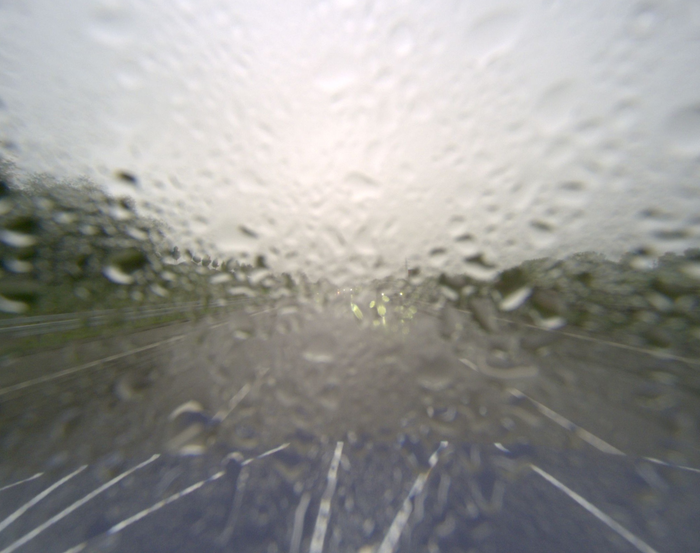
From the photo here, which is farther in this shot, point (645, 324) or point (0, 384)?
point (645, 324)

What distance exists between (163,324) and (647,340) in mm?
17197

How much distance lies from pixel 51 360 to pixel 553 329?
47.8ft

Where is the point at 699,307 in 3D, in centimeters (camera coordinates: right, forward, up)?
(826, 751, -74)

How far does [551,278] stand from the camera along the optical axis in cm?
1267

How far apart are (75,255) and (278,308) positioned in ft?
72.3

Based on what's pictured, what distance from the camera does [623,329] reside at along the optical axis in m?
8.23

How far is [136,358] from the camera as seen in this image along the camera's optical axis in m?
7.52

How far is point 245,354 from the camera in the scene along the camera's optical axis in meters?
7.67

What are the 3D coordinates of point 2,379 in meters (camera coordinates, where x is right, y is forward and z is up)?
(-6.95, 5.85, -2.07)

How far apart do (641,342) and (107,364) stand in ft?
42.3

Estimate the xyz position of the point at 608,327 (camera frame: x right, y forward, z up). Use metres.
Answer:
(7.12, 8.65, -1.42)

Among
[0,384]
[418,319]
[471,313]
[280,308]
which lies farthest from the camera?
[280,308]

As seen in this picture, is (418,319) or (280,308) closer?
(418,319)

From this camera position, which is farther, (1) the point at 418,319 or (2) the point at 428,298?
(2) the point at 428,298

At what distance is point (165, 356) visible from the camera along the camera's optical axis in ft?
25.3

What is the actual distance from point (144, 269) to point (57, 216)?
19026mm

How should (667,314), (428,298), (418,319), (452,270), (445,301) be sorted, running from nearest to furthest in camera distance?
(667,314) → (418,319) → (445,301) → (428,298) → (452,270)

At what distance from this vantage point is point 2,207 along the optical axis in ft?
59.2

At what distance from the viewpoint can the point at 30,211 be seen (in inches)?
743

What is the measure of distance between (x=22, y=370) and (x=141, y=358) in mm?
2342

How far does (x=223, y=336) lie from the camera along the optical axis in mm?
10646

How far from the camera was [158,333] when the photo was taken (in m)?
11.9
